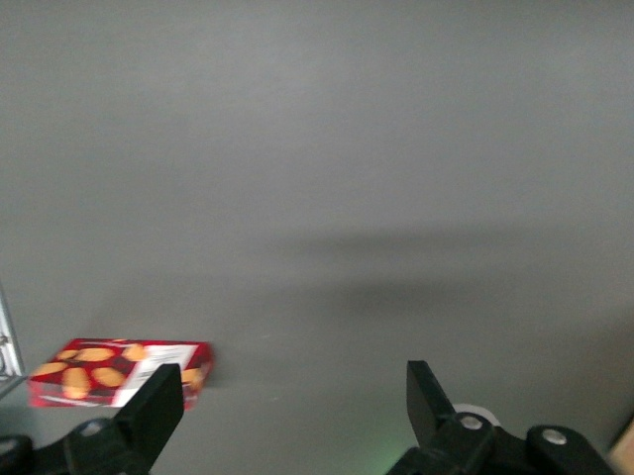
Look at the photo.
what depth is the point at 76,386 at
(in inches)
About 19.7 in

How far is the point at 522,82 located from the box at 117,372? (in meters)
About 0.659 m

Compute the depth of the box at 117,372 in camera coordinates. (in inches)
About 20.7 in

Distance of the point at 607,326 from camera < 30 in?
Yes

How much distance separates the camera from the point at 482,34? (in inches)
About 18.5 in

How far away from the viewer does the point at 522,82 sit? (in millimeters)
About 483 mm

